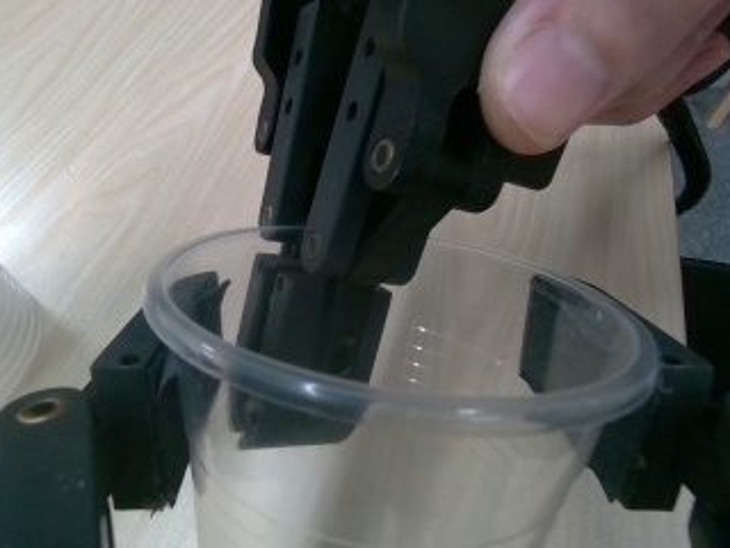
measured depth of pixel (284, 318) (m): 0.091
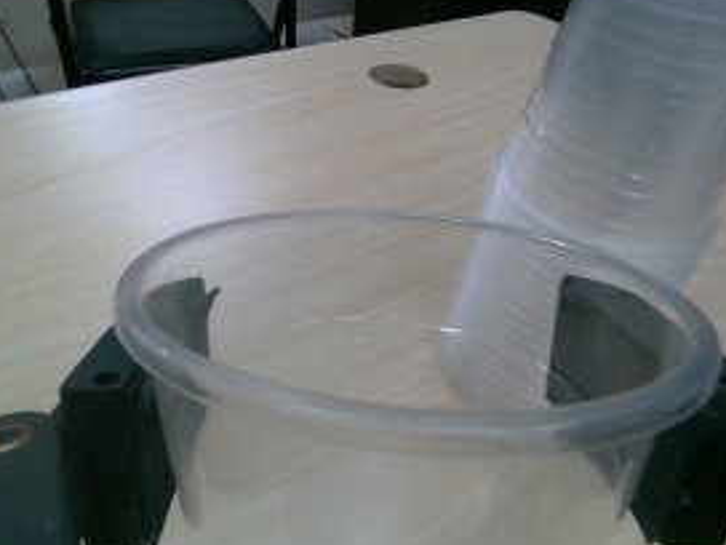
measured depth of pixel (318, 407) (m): 0.057
